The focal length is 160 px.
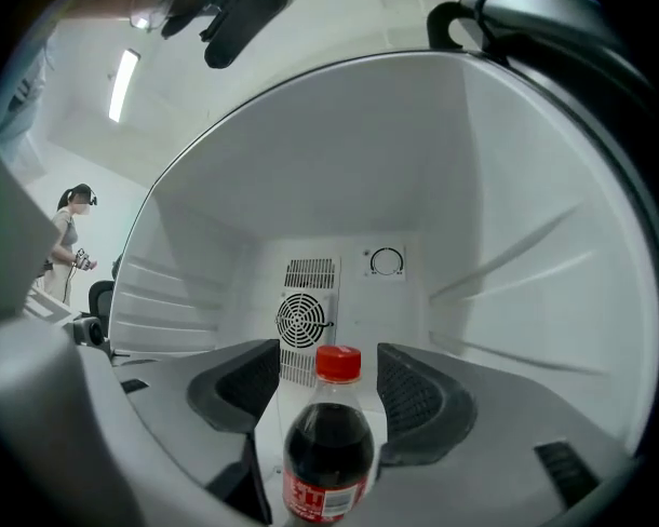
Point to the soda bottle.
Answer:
(328, 451)

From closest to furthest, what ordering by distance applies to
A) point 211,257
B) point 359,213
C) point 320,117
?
point 320,117
point 359,213
point 211,257

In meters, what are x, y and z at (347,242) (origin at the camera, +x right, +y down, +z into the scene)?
(0.029, -0.034, 0.260)

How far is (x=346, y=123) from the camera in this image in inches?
3.88

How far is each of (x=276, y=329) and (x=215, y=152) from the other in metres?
0.260

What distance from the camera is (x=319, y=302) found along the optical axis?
247 mm

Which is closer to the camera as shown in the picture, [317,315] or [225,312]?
[317,315]

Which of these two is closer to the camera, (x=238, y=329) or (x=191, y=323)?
(x=191, y=323)

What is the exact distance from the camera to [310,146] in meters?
0.121

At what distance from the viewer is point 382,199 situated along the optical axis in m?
0.171

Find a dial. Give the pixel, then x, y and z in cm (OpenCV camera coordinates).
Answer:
(388, 261), at (8.6, -0.2, 23.0)

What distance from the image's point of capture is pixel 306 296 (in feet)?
0.842

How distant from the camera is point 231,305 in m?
0.295

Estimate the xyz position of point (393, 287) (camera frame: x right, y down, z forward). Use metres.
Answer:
(0.089, 0.034, 0.218)

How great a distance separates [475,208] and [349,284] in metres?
0.189

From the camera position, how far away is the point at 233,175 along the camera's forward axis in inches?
6.07

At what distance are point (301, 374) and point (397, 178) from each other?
28.8 centimetres

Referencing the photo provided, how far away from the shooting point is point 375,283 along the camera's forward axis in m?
0.229

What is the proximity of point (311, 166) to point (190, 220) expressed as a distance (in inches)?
8.86
